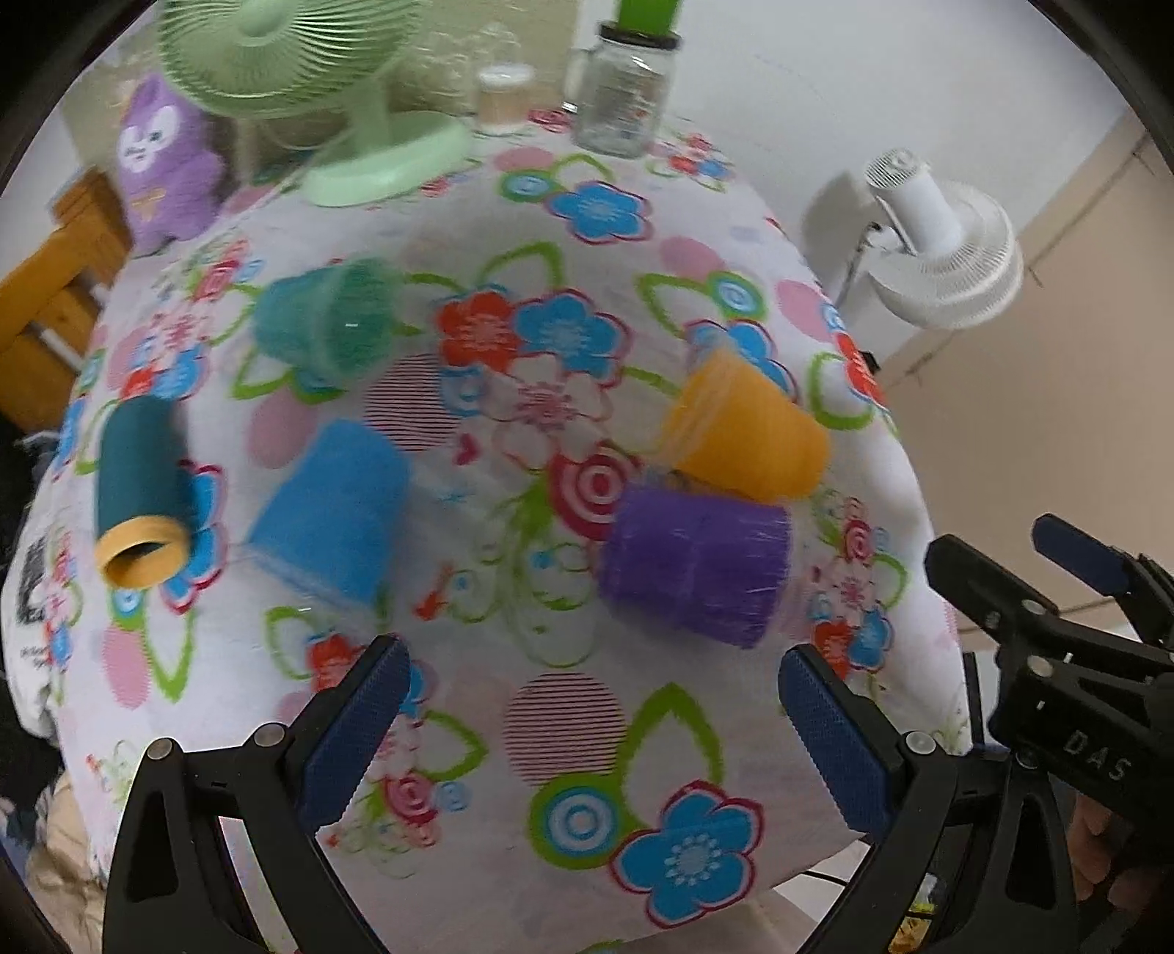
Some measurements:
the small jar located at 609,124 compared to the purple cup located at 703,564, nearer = The purple cup
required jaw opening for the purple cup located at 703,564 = 7 centimeters
